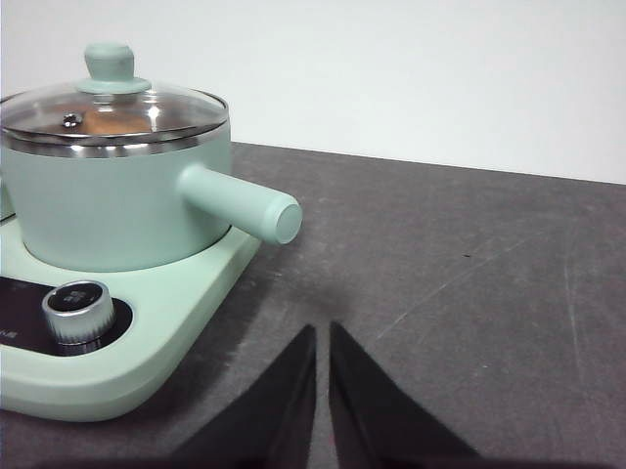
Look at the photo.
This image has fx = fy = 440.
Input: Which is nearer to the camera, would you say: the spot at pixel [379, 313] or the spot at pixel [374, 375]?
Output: the spot at pixel [374, 375]
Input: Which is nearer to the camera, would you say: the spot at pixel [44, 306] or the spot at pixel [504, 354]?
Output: the spot at pixel [44, 306]
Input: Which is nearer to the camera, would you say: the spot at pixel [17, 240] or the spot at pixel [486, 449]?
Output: the spot at pixel [486, 449]
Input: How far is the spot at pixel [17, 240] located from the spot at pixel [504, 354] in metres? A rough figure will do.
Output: ~0.37 m
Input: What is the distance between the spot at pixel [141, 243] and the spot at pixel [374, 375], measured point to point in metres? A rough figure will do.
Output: I'd say 0.24 m.
